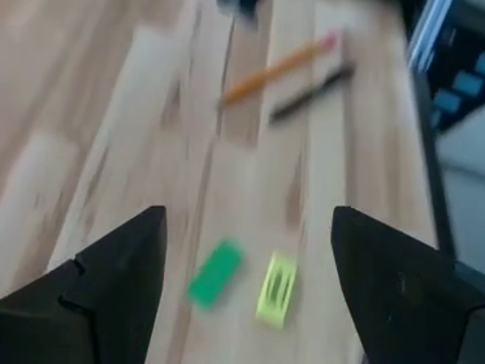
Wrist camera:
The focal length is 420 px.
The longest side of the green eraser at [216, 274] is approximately 52mm.
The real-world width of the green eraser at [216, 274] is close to 23mm.
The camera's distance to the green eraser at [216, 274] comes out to 302mm.
